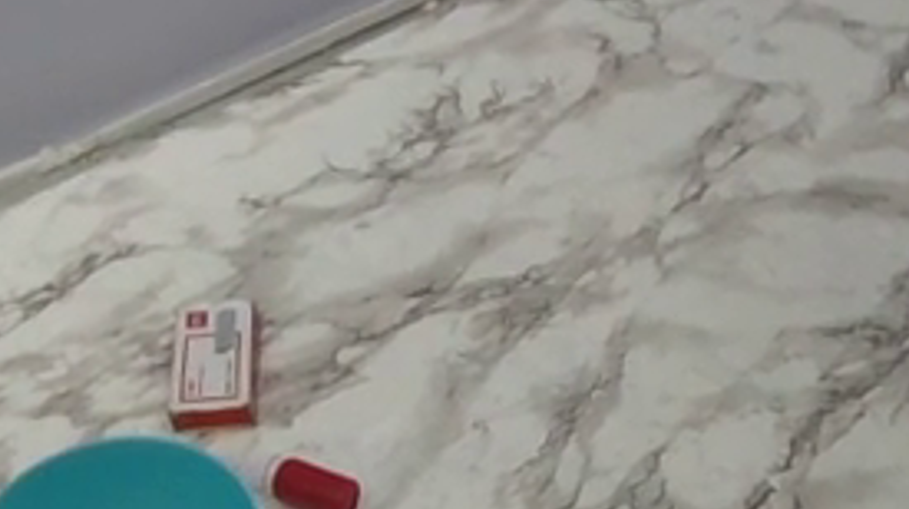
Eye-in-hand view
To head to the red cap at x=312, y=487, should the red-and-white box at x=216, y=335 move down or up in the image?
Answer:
down
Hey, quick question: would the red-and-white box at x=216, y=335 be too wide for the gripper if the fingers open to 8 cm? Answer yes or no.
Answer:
no
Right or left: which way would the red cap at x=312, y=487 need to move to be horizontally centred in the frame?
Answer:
right
